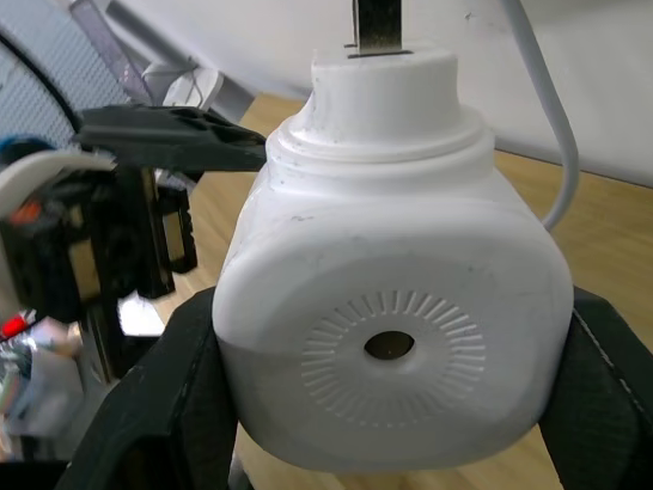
**Give me the depth of pixel (101, 178). I need it in centimeters. Answer in JSON.**
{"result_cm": 15.8}

**From the camera, how far is the small white rounded plastic heater at pixel (390, 325)? I need it in centimeters. Answer in JSON.**
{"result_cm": 7.4}

**Pixel (371, 54) is how far from the camera? I need it in centimeters. Answer in JSON.**
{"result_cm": 7.1}

**Pixel (481, 219): less than 4 cm from camera? Answer in JSON.**
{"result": false}

**Depth check: is pixel (148, 49) in front of pixel (162, 114) from the camera's point of view? Answer in JSON.**
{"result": false}

**Please estimate how far pixel (148, 49) lies from the small white rounded plastic heater at pixel (390, 325). I need it in centimeters. Answer in JSON.**
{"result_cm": 108.1}

**What's the range from the camera to pixel (61, 181)? I need it in centimeters. Answer in JSON.**
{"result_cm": 15.5}

**Distance of pixel (427, 228) from the lens? I need it in centimeters. Answer in JSON.**
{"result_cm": 6.5}

